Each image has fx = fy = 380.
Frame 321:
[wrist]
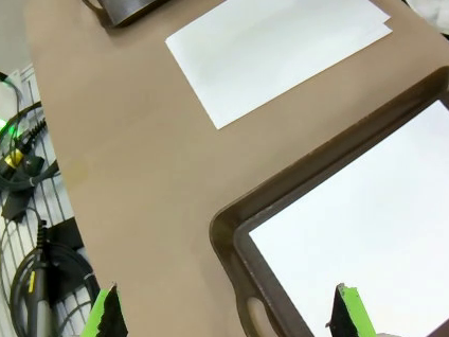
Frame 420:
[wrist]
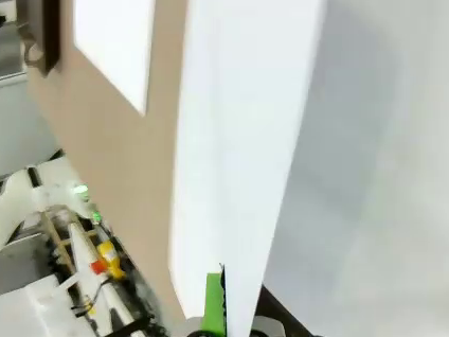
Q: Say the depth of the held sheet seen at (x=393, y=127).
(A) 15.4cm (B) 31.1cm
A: A
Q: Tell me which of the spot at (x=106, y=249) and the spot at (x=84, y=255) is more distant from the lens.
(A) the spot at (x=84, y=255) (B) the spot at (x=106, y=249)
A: A
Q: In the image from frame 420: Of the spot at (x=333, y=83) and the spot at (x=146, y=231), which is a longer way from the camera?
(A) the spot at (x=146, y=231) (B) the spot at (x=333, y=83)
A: A
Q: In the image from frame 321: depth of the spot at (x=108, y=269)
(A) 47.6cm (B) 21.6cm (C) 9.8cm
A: A
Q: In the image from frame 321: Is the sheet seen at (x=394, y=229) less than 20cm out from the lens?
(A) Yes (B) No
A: B
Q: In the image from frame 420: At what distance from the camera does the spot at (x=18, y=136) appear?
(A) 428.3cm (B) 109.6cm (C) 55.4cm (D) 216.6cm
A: A
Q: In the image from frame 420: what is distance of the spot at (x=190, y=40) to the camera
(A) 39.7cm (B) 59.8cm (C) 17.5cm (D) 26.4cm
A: D
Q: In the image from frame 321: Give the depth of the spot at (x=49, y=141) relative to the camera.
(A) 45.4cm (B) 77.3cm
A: B
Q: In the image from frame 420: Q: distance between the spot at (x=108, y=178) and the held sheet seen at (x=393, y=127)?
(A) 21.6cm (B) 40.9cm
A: B
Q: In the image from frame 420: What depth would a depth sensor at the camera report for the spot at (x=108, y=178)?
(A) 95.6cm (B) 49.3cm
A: B
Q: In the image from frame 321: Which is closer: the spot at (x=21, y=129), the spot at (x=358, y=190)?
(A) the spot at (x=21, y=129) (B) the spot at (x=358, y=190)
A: B
